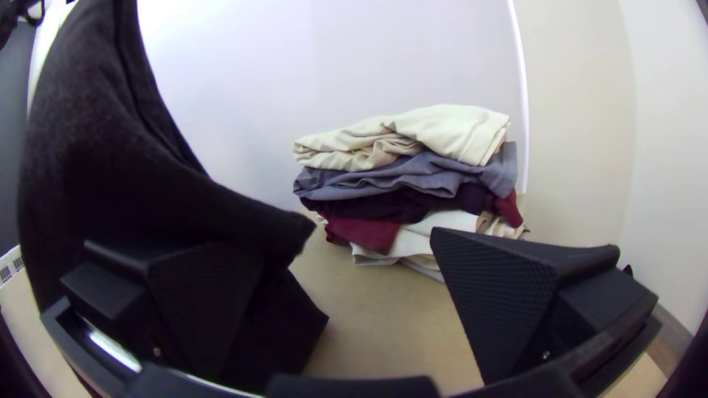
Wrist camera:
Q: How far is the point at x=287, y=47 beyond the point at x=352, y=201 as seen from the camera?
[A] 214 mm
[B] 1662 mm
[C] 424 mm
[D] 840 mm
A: [A] 214 mm
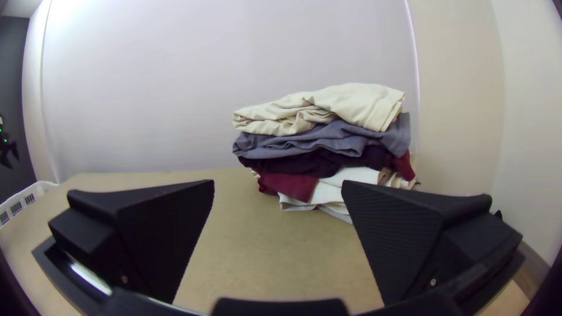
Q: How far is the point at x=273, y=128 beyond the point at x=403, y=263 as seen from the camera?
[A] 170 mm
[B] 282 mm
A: [B] 282 mm
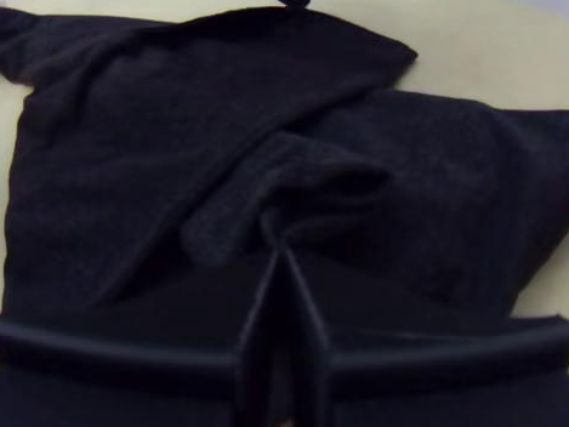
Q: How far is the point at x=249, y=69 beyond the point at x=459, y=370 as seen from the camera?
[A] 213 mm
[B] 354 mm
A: [A] 213 mm
